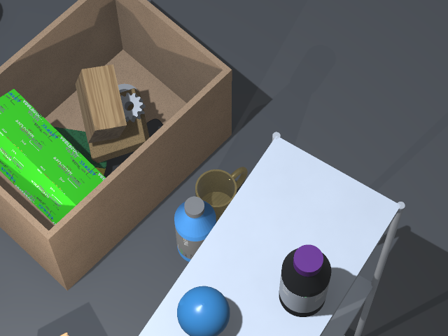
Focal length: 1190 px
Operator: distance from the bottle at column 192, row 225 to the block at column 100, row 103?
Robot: Roughly 0.2 meters in a straight line.
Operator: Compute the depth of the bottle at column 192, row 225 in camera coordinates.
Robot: Somewhere near 1.8 meters.
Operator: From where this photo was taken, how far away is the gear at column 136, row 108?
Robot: Approximately 1.9 meters.
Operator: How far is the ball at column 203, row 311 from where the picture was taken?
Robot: I'd estimate 1.2 meters.
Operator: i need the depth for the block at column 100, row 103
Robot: It's roughly 1.8 meters from the lens.
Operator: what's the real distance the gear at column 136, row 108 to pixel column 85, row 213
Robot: Close to 0.2 meters.
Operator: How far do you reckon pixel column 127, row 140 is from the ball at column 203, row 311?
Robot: About 0.7 meters.
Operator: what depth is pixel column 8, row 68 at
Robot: Roughly 1.8 meters from the viewpoint.
